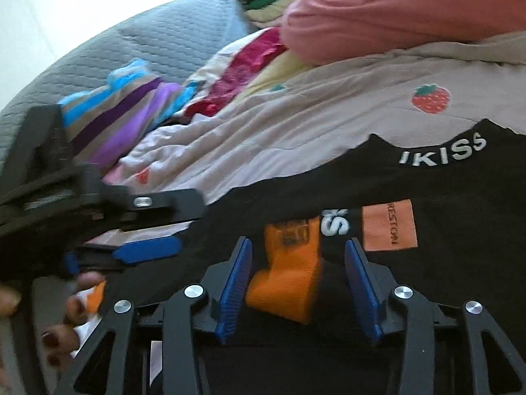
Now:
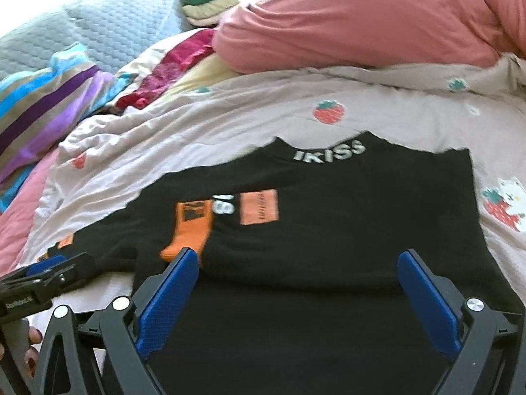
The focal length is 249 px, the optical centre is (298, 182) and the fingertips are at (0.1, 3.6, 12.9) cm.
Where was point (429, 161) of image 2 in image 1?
out of view
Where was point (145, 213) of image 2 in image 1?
[216, 236]
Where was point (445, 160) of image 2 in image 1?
out of view
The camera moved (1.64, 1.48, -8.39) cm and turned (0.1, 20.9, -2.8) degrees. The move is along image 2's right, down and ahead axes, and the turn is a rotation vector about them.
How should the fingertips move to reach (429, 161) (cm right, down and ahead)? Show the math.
Match in image 1: out of view, so can't triangulate
Depth ≈ 28.3 cm
Right of the camera ≈ 16.6 cm
Down from the camera ≈ -2.6 cm
From the fingertips = (right, down, depth) − fingertips = (16.6, -2.6, 28.3) − (0.1, 3.6, 12.9) = (16.5, -6.2, 15.4) cm
If I closed now, would that point be between the fingertips? no
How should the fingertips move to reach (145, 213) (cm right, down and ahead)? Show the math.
Match in image 1: (216, 236)
Lens distortion: too large to triangulate
Depth ≈ 29.3 cm
Right of the camera ≈ -20.9 cm
Down from the camera ≈ 4.2 cm
From the fingertips = (right, down, depth) − fingertips = (-20.9, 4.2, 29.3) − (0.1, 3.6, 12.9) = (-21.0, 0.6, 16.4) cm
If I closed now, would that point be between the fingertips? no
